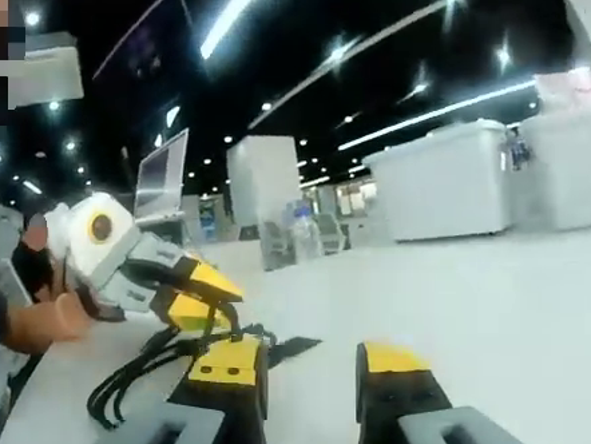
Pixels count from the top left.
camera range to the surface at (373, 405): 6.5 cm.
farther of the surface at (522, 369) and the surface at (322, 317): The surface at (322, 317).
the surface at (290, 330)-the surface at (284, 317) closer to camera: The surface at (290, 330).
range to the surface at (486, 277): 24.9 cm.
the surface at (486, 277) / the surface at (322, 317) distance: 18.2 cm.
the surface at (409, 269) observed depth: 38.5 cm.
